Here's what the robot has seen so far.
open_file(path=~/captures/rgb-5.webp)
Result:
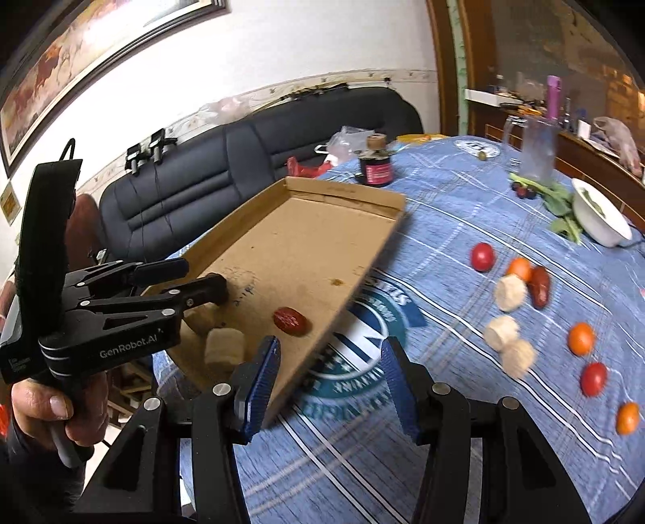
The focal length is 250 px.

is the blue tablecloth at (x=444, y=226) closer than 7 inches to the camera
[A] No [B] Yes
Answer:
A
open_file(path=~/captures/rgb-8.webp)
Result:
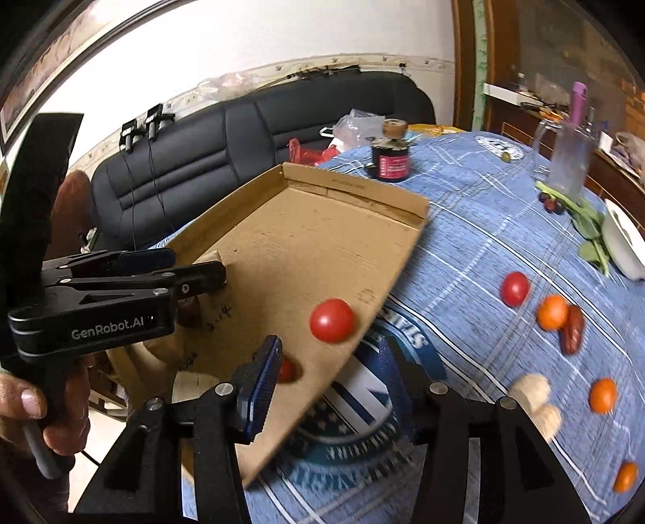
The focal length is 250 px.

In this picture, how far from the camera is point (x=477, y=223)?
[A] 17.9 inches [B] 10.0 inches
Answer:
B
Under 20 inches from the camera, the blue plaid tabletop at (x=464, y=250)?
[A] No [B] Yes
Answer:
B
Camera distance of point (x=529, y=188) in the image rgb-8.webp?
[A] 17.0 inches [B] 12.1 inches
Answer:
B
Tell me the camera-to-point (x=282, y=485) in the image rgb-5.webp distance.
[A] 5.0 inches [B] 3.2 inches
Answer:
A
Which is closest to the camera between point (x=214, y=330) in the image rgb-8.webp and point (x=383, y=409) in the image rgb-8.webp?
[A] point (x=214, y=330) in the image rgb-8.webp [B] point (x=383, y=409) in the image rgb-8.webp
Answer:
B
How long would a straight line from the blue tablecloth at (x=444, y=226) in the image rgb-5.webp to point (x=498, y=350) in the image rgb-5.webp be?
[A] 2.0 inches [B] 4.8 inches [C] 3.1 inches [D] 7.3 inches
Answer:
D
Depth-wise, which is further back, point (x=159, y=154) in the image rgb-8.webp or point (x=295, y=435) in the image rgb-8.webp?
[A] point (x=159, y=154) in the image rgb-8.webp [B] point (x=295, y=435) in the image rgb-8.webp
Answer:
A
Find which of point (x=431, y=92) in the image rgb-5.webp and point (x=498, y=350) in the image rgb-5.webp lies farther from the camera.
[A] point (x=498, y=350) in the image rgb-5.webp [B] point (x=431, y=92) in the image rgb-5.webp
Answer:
B
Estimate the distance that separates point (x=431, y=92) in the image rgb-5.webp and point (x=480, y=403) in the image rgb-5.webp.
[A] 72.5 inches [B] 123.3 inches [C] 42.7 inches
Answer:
A
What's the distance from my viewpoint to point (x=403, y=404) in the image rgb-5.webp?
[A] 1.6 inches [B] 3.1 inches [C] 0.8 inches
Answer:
B
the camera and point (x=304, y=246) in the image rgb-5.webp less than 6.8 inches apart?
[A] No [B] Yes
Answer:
A
